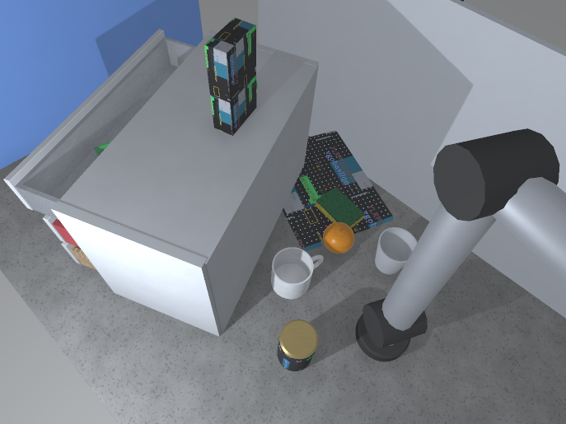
Depth of the spot at pixel <343, 27> from the viewer? (in centimeters) -> 122.5 centimetres
i need the depth for the can at <297, 345>
(in centimeters) -> 76.1 centimetres
From this vantage point, how far off is the cup at <395, 249>? (in centimeters) -> 98.5 centimetres
Please report the distance between the lens and the box at <232, 74>. (in centimeters) -> 63.6 centimetres
I'm trying to figure out if the spot at pixel <397, 269> or the spot at pixel <395, 206> is closer to the camera. Which? -> the spot at pixel <397, 269>
How far back from the lens is the sponge at <339, 207>? (in centimeters) -> 103.7 centimetres
From this vantage point, how far off is the spot at pixel <218, 72>? (in centimeters) -> 63.1 centimetres
